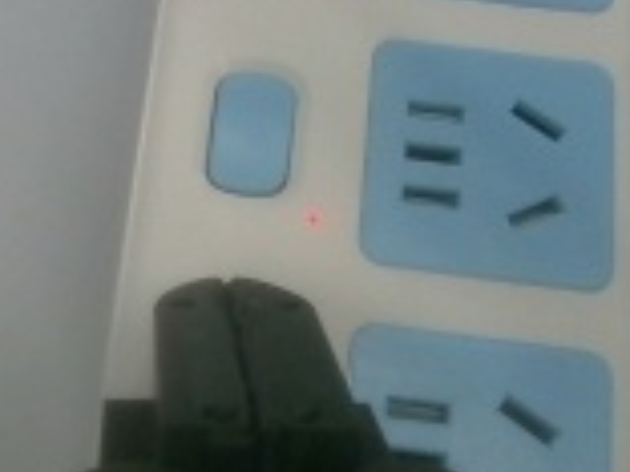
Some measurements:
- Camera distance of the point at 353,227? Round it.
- Its depth is about 12 cm.
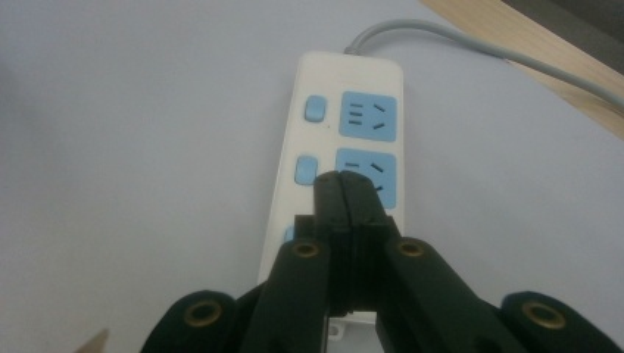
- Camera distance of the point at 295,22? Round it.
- Its depth is about 27 cm.
